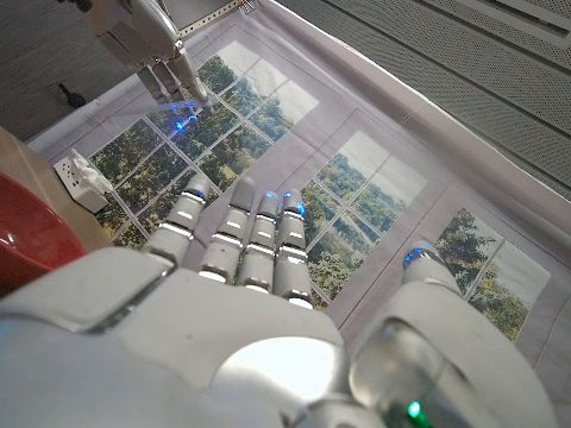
<question>I need the depth offset of the spot at (369,117) relative to the spot at (559,366), please. (in cm) No need to be exact.</question>
<answer>About 27 centimetres.</answer>
<question>What's the depth of the spot at (290,57) in this frame (cm)? No need to be exact.</question>
<answer>About 88 centimetres.</answer>
<question>How far away from the viewer does the spot at (346,69) sit (cm)? No need to be exact.</question>
<answer>About 82 centimetres.</answer>
<question>Depth reading at the spot at (362,288) (cm)? No need to be exact.</question>
<answer>About 59 centimetres.</answer>
<question>how far is it the spot at (362,288) to the spot at (292,35)
(in cm) No need to be exact.</question>
<answer>About 80 centimetres.</answer>
<question>What's the depth of the spot at (292,35) in this frame (cm)? No need to be exact.</question>
<answer>About 92 centimetres.</answer>
